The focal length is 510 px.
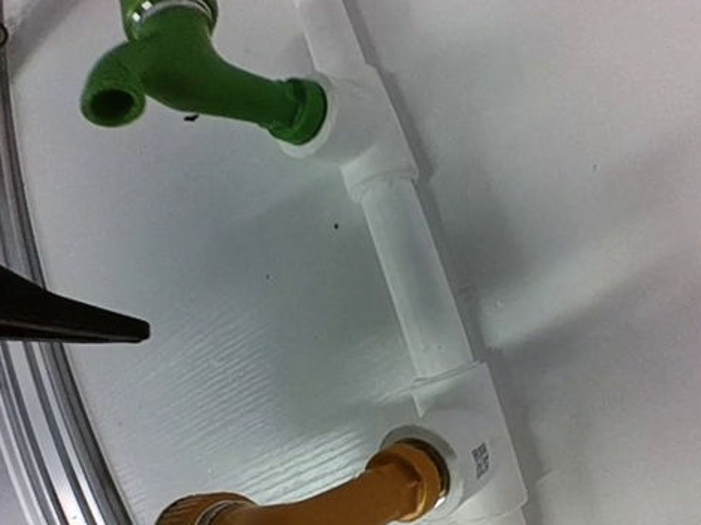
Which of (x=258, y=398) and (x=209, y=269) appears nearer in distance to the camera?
(x=258, y=398)

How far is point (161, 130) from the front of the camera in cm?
30.9

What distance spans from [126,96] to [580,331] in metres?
0.203

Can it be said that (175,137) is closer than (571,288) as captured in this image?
No

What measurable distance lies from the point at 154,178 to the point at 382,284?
16.4cm

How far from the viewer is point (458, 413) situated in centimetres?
19.2

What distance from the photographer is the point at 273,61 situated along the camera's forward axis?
28.8cm

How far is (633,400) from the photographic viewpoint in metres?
0.198

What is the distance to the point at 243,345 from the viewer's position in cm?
26.6

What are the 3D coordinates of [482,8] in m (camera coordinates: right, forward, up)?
(0.070, 0.251, 0.139)

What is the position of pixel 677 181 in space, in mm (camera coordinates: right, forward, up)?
(152, 205, 41)

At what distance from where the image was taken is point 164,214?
298 mm

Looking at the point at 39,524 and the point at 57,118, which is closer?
the point at 39,524

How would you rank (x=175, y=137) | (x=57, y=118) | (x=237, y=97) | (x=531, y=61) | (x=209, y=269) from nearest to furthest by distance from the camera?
1. (x=237, y=97)
2. (x=531, y=61)
3. (x=209, y=269)
4. (x=175, y=137)
5. (x=57, y=118)

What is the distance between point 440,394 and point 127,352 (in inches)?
7.77

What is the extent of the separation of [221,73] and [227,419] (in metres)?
0.178

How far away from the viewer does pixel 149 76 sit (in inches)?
6.03

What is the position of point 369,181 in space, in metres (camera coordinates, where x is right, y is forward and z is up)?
(0.008, 0.226, 0.036)

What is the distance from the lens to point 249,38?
0.978ft

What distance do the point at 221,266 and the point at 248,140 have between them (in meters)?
0.073

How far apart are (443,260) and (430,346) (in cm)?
4.7

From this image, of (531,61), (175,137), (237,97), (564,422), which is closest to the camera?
(237,97)

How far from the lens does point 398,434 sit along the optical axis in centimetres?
18.0
